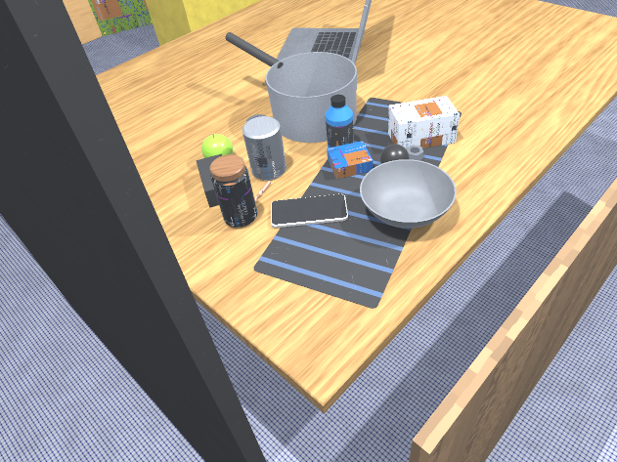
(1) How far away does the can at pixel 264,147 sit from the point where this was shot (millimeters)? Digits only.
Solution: 935
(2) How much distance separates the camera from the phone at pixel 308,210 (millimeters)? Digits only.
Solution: 910
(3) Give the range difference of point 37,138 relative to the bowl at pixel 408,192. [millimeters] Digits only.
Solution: -624
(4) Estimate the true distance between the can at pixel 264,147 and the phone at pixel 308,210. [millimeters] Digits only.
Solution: 150
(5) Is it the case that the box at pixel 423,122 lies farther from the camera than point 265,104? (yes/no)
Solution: no
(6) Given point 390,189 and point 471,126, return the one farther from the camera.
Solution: point 471,126
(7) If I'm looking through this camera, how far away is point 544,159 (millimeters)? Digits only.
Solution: 963
